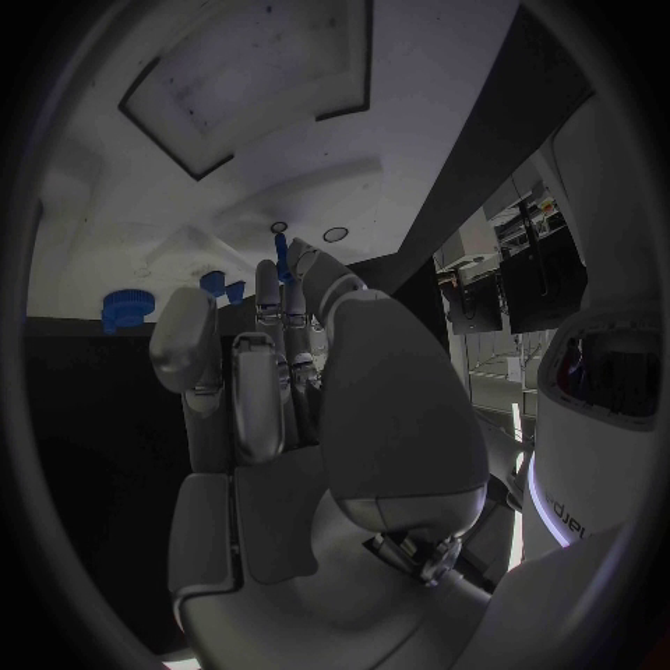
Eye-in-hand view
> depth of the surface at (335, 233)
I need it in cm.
15.1 centimeters
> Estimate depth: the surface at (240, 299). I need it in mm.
189 millimeters
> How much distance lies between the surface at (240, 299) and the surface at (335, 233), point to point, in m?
0.115 meters
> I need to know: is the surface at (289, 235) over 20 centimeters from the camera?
No
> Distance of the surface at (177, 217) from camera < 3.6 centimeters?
No
